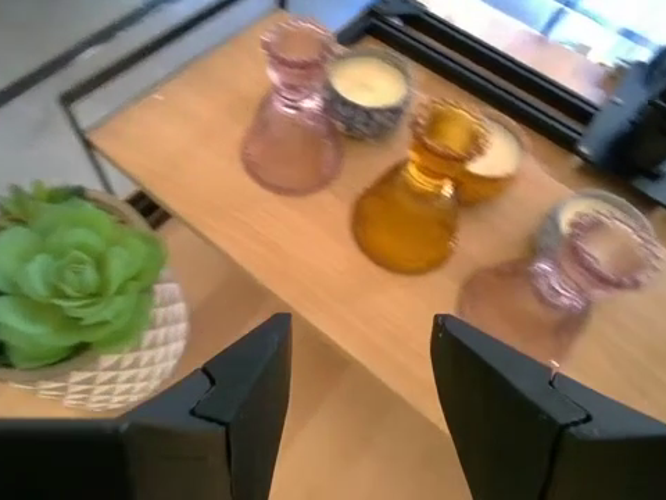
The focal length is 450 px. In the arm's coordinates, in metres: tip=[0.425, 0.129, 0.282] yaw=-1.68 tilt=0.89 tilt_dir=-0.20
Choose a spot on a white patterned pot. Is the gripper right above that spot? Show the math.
White patterned pot: at (126, 364)
Going straight down, the gripper lands at: (292, 465)
Gap right in the image ~ -0.114 m
Gap up in the image ~ 0.047 m
Image right, in the arm's axes = (cos(yaw), sin(yaw)) = (cos(-1.68), sin(-1.68)) = (-0.109, -0.994)
Image up, in the arm's axes = (-sin(yaw), cos(yaw)) = (0.994, -0.109)
Move = gap right * image right + gap up * image up = -0.114 * (-0.109, -0.994) + 0.047 * (0.994, -0.109) = (0.059, 0.108) m
New position = tip + move = (0.425, 0.129) + (0.059, 0.108) = (0.484, 0.237) m
Length of the move = sqrt(0.059**2 + 0.108**2) = 0.123 m
Lined up (within 0.02 m)? 0.123 >= 0.02, so no
